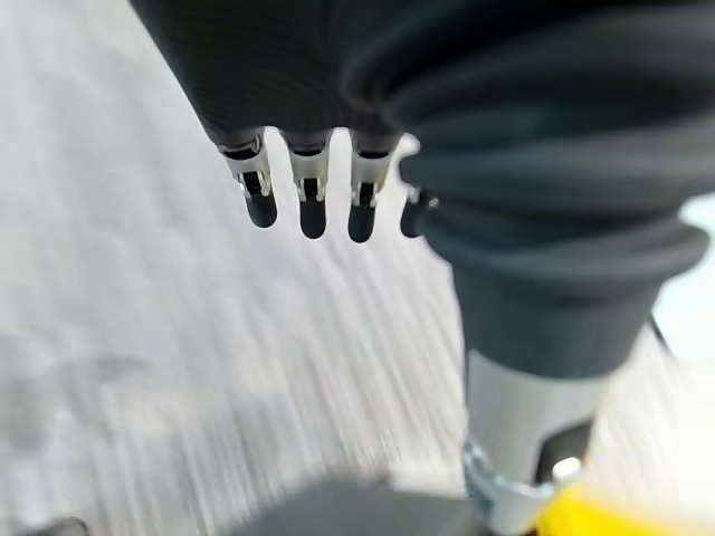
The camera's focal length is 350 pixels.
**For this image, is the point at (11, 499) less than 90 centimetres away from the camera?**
yes

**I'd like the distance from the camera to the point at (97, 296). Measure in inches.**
Maybe 20.4 inches.

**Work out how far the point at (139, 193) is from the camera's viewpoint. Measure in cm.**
Its depth is about 59.2 centimetres.

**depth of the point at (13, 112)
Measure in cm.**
52.2 centimetres or so.

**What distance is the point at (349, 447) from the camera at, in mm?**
Looks like 624 millimetres.

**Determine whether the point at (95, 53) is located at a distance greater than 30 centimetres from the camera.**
yes

